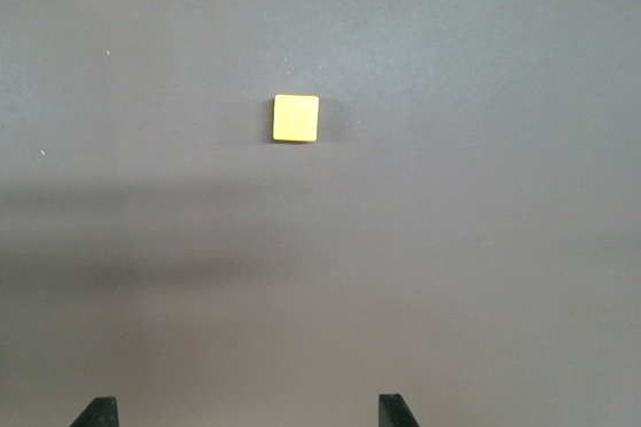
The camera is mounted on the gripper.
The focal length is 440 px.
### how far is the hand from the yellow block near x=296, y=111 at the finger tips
I'd put it at 390 mm.

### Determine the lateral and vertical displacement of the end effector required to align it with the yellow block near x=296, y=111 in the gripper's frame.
Move 35 mm right and 166 mm up.

